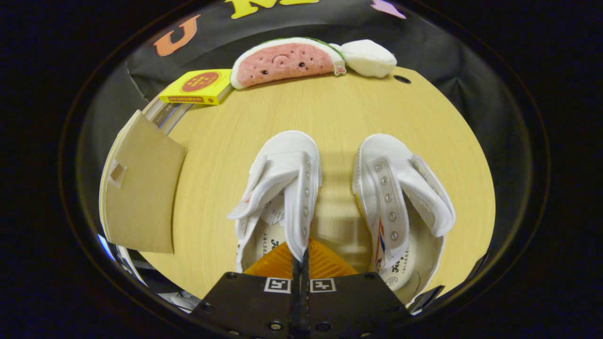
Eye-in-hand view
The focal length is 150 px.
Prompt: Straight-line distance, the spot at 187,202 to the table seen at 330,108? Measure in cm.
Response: I'd say 32.9cm.

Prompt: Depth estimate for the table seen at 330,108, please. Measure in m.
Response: I'd say 0.264m.

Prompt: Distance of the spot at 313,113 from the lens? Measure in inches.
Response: I'd estimate 10.3in.

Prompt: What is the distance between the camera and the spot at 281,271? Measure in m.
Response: That's 0.082m.

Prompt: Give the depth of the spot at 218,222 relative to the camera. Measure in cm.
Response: Roughly 18.0cm.

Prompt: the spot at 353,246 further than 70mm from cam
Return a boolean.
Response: true

